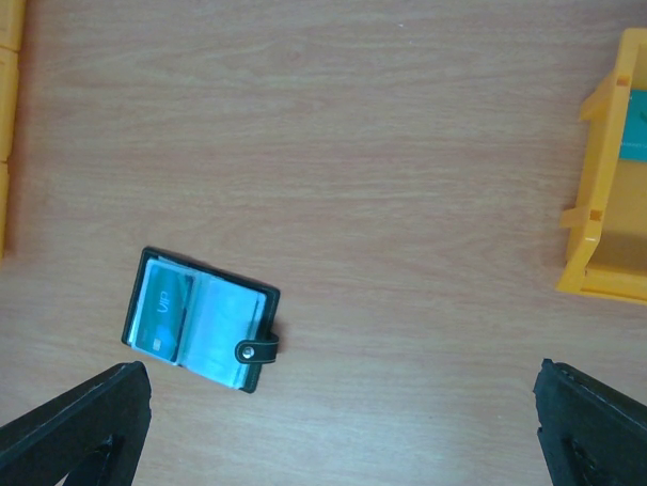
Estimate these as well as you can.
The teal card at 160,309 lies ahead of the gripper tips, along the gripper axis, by 27 centimeters.
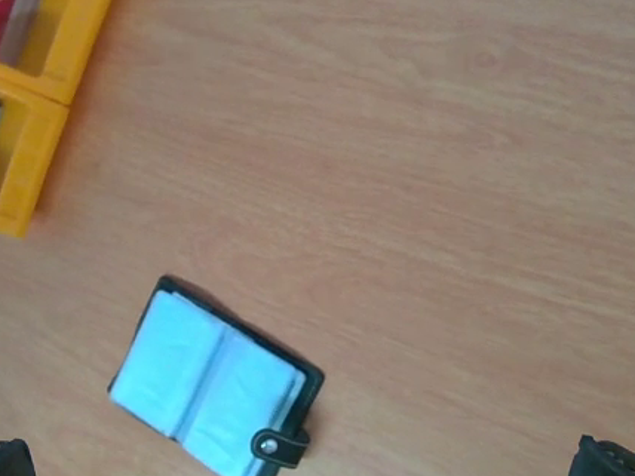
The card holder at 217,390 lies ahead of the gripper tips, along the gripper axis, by 27 centimeters.
